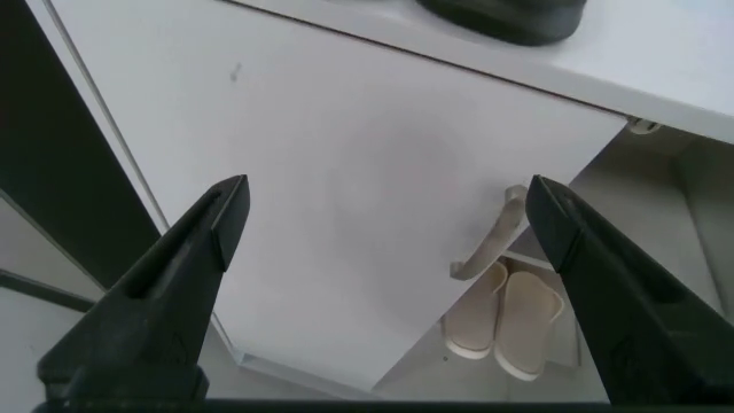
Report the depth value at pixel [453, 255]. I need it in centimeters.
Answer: 29.2 cm
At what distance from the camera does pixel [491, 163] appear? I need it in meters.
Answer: 0.209 m
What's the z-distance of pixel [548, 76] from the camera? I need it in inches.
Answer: 6.4 in
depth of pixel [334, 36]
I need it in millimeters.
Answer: 172 mm
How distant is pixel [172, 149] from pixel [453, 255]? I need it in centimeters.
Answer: 22.3 cm
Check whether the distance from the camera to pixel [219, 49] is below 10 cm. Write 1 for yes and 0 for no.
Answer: 0
